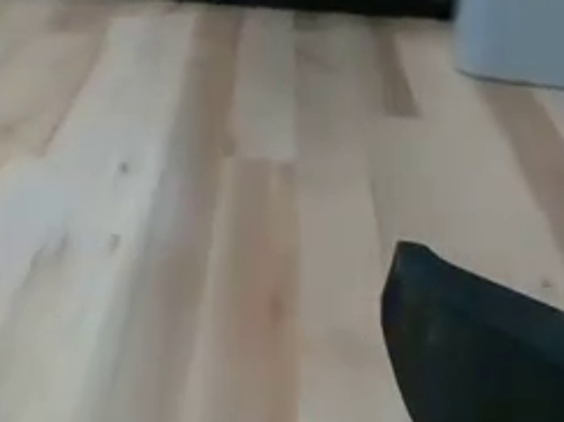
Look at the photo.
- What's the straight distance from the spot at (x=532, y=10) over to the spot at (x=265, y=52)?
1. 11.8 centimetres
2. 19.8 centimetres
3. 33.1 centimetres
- 2.
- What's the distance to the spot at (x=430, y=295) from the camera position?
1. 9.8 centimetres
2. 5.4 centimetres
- 1.
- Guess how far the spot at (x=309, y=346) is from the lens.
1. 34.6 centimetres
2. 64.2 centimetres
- 1.
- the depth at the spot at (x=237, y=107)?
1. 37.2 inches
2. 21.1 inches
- 2.
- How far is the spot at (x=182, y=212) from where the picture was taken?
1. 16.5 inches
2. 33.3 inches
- 1.
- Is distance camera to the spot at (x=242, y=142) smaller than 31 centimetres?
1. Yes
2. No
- 2.
